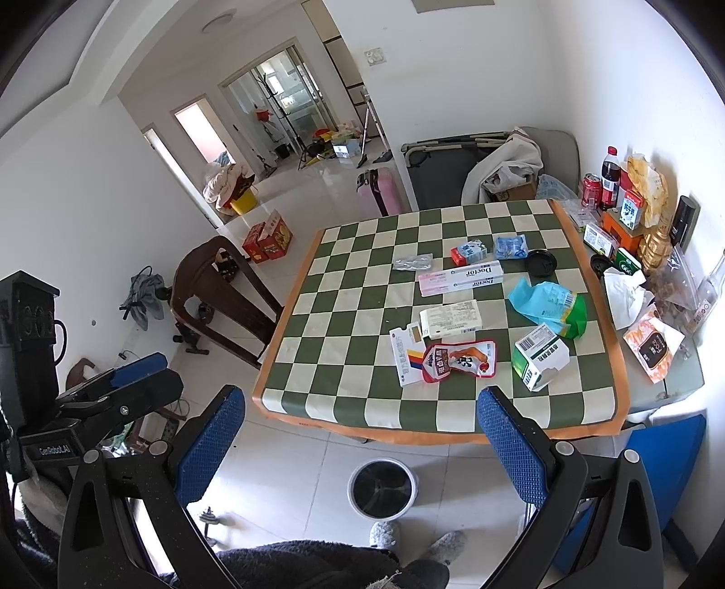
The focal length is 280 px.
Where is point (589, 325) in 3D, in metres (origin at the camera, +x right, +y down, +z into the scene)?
(0.516, 0.040, 0.477)

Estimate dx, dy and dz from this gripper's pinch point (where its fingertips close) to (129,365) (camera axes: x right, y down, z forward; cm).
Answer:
(-20.7, 1.5, 5.3)

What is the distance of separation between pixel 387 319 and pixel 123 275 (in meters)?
2.34

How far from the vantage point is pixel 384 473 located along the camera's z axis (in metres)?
0.98

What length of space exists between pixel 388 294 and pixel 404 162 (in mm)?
1099

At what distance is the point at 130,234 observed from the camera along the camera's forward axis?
177.2 centimetres

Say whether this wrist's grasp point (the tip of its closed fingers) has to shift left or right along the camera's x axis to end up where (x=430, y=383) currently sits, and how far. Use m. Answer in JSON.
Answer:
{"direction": "right", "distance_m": 0.144}

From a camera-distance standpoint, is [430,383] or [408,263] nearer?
[430,383]

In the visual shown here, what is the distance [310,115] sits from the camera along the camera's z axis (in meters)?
3.77

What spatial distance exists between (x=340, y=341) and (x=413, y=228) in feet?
1.49

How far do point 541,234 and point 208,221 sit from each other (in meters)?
3.02

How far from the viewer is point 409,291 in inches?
29.11

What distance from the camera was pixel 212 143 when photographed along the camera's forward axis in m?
3.65

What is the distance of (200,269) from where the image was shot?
1.07m

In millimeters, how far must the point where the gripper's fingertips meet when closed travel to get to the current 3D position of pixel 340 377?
544

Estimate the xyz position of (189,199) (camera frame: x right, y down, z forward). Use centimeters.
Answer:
(-178.6, -113.0, 237.0)

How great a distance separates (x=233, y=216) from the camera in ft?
12.48

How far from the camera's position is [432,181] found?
1439mm

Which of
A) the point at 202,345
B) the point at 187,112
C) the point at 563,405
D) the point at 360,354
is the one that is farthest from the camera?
the point at 187,112

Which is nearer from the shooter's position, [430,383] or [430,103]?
[430,383]

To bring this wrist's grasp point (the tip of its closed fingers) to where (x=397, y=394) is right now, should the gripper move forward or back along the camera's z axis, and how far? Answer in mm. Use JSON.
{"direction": "forward", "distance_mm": 446}

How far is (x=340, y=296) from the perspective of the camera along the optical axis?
82.6cm

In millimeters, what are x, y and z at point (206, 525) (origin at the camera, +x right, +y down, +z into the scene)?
(-922, 1300, 1093)

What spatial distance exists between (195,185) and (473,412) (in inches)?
173.52

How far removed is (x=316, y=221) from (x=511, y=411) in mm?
2815

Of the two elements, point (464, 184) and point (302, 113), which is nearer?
point (464, 184)

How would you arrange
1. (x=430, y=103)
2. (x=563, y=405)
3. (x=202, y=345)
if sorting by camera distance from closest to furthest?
(x=563, y=405), (x=430, y=103), (x=202, y=345)
